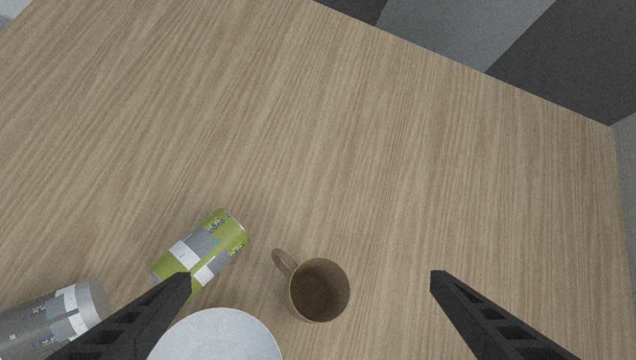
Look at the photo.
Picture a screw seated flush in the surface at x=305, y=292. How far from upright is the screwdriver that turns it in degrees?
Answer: about 0°
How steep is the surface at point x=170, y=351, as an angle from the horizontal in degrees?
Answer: about 42°
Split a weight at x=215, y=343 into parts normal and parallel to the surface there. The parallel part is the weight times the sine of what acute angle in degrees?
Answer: about 1°
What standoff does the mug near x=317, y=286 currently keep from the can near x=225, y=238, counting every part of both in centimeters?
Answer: about 3 cm
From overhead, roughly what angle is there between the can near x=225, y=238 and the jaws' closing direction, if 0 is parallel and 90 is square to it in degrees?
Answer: about 47°
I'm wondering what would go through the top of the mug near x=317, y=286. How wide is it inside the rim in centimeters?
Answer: about 8 cm
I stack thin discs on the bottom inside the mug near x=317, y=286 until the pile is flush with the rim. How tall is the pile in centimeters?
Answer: about 9 cm
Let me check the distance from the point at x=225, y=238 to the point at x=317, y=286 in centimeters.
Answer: about 16 cm
